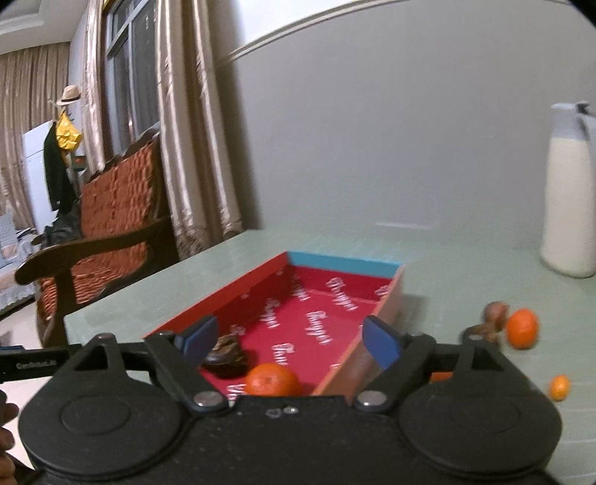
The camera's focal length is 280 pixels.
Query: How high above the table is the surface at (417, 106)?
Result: 27 cm
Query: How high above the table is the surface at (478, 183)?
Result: 12 cm
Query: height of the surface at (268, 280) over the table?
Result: 3 cm
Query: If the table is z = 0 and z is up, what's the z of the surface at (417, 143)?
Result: 19 cm
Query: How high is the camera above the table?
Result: 19 cm
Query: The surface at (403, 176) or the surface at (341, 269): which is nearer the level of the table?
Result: The surface at (341, 269)
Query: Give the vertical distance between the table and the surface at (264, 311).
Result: 0 cm
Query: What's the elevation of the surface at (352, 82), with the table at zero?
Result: 34 cm
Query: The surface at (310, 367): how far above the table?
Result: 0 cm
